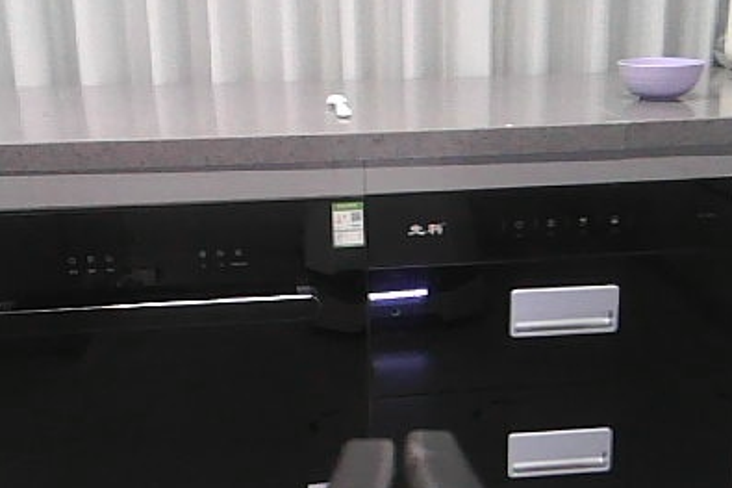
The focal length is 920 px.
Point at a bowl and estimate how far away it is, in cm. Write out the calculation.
Location: (649, 77)
Endpoints: (621, 77), (697, 77)
Apparent size = 697 − 621 = 76 px
True size ≈ 11.2 cm
Distance = focal length × true size / apparent size = 920 × 11.2 / 76 = 135.6 cm
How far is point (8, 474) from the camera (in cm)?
132.1
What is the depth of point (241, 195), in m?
1.243
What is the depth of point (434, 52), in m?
1.860
